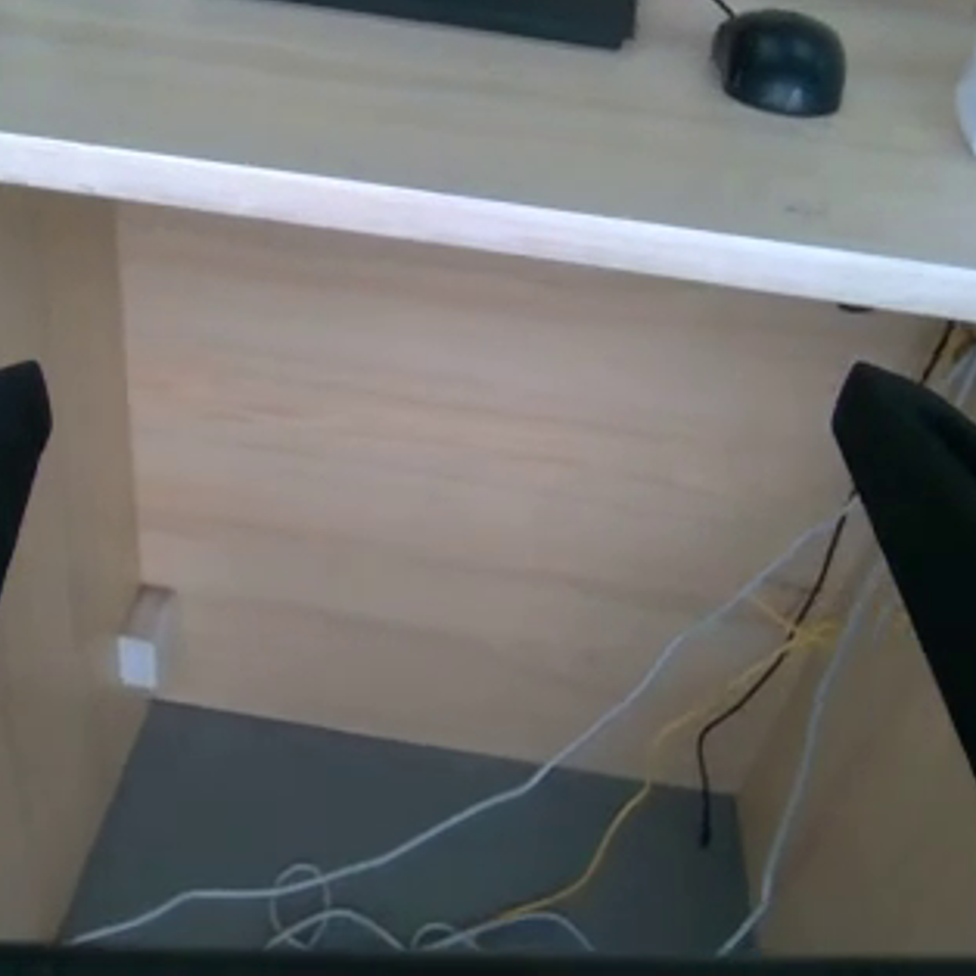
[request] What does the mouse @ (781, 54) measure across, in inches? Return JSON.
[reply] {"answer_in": 2.0}
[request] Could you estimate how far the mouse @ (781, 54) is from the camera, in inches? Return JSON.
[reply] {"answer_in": 16.7}
